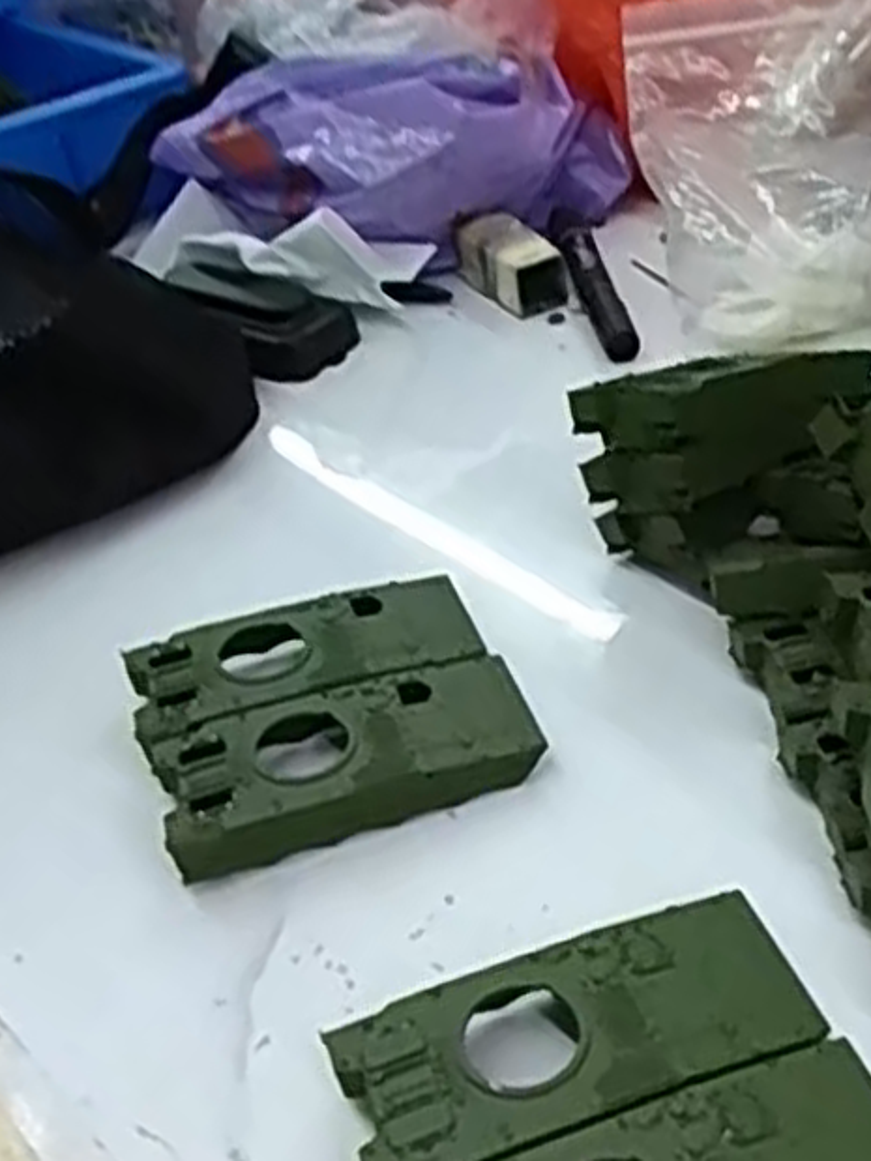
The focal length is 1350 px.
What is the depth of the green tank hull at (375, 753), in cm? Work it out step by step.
Opposite edges: (165, 822), (529, 706)
Physical span ≈ 11.0 cm
Span in the image = √((529 − 165)² + (822 − 706)²) = 382 px
Distance = focal length × physical span ÷ span in the image = 1350 × 11.0 ÷ 382 = 38.9 cm
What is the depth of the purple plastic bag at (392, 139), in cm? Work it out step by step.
Opposite edges: (150, 157), (631, 157)
Physical span ≈ 22.9 cm
Span in the image = 631 − 150 = 481 px
Distance = focal length × physical span ÷ span in the image = 1350 × 22.9 ÷ 481 = 64.3 cm
